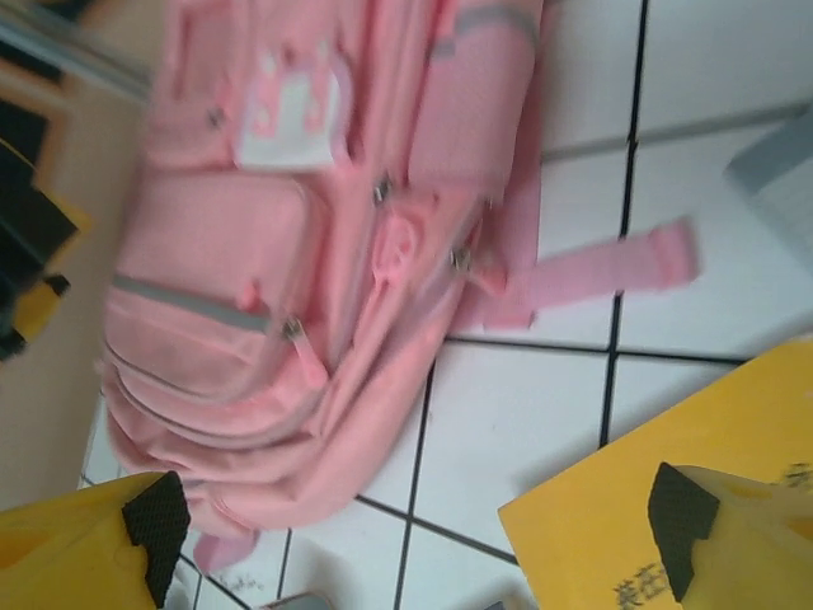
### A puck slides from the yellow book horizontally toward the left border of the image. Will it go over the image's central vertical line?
yes

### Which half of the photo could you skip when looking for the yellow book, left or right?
left

